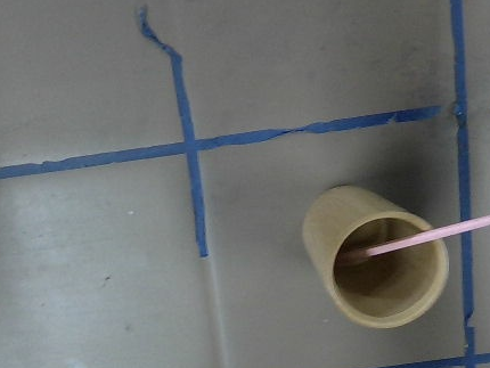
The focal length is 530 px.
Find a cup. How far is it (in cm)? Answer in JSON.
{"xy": [389, 289], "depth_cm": 40.8}
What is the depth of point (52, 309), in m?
0.494
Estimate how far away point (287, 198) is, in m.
0.471
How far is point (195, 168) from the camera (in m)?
0.466
